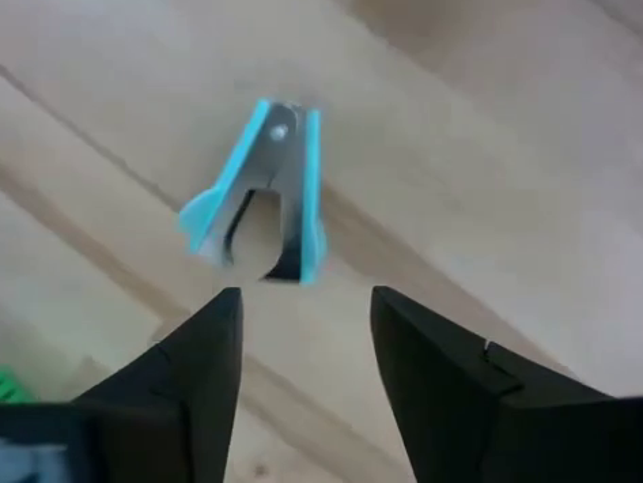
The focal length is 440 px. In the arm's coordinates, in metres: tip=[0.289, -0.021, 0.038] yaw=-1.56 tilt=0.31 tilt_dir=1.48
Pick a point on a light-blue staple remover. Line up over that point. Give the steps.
Light-blue staple remover: pixel (272, 163)
Spot straight below the gripper: (357, 229)
Error right in the picture ≈ -0.023 m
Error up in the picture ≈ 0.030 m
Picture right, in the arm's axes = (cos(yaw), sin(yaw)) = (cos(-1.56), sin(-1.56)) = (0.011, -1.000)
Picture up, in the arm's axes = (-sin(yaw), cos(yaw)) = (1.000, 0.011)
Move = error right × picture right + error up × picture up = -0.023 × (0.011, -1.000) + 0.030 × (1.000, 0.011) = (0.030, 0.023) m
Goal = tip + move = (0.289, -0.021) + (0.030, 0.023) = (0.319, 0.002) m
Length of the move = √(0.030² + 0.023²) = 0.038 m
Lined up before the move (within 0.02 m)? 0.038 ≥ 0.02, so no
